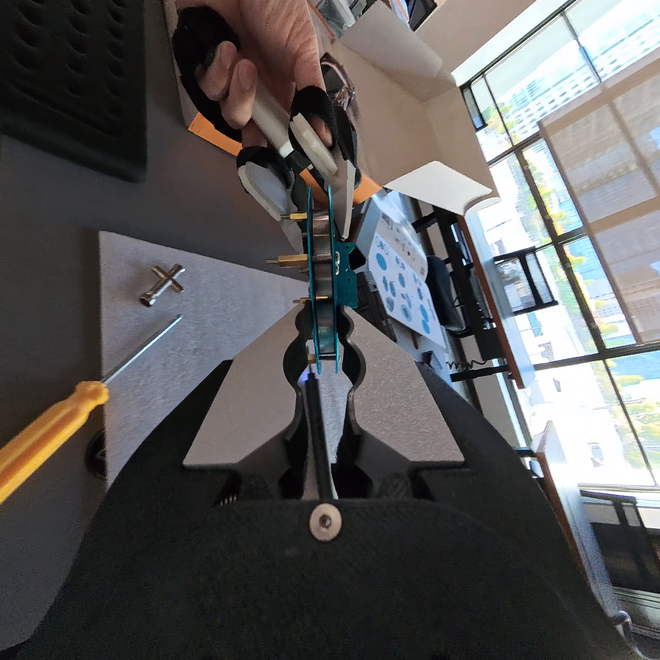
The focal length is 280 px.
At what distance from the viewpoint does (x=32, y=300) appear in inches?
6.54

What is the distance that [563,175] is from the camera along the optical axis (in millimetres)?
2890

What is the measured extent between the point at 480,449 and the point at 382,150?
1.872 feet

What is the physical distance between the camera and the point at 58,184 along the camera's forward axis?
19.4cm

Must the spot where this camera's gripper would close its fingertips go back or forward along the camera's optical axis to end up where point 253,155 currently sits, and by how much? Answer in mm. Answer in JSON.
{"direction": "forward", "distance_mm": 55}

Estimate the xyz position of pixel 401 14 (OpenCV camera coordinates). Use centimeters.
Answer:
(53.7, -236.3, 207.5)

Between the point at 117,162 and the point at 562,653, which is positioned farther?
the point at 117,162

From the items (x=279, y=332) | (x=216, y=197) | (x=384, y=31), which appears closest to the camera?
(x=279, y=332)

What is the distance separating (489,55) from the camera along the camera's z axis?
10.796 ft

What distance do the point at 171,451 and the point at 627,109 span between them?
171.08 inches

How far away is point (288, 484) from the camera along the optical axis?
0.26m

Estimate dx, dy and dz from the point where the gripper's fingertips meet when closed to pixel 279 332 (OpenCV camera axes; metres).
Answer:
(-0.018, 0.014, -0.044)

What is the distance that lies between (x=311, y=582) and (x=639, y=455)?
151.78 inches

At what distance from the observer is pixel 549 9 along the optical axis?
9.726 feet

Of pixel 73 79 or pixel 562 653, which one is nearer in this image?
pixel 562 653

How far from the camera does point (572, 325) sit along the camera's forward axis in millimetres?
2809

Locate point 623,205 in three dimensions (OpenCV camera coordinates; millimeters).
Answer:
(2744, -1164, 2593)

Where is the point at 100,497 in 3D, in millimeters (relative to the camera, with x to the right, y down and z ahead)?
(-135, 99, 163)

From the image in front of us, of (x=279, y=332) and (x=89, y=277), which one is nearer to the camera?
(x=279, y=332)

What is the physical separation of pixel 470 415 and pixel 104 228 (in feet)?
0.87

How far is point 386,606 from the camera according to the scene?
0.04 metres

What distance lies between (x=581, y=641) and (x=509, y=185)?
4176 mm

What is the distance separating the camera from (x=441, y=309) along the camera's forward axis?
174.5cm

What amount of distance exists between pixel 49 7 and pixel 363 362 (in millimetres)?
346

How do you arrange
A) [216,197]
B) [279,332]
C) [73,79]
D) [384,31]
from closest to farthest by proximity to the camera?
[279,332] < [73,79] < [216,197] < [384,31]

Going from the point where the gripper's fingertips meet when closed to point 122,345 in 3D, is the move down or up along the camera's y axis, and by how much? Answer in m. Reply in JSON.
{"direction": "down", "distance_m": 0.024}

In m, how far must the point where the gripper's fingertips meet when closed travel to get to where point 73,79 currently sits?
0.26
